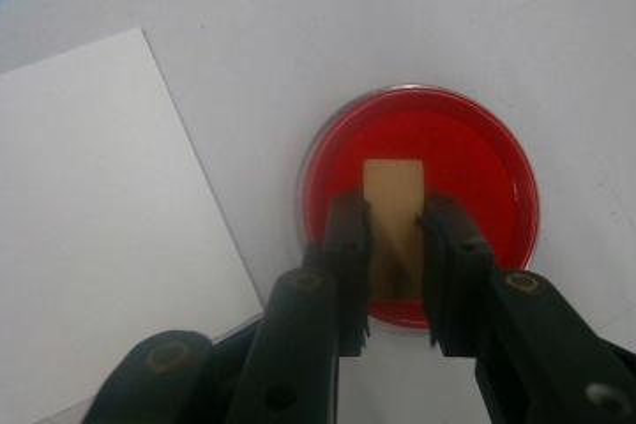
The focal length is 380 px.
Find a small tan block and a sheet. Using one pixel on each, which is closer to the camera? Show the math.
Small tan block: pixel (393, 188), depth ≈ 9.7 cm
Sheet: pixel (82, 219), depth ≈ 12.0 cm
Depths: 9.7 < 12.0
Closer to the camera: small tan block
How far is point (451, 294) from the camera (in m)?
0.08
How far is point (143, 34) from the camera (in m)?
0.13
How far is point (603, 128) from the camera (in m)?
0.15
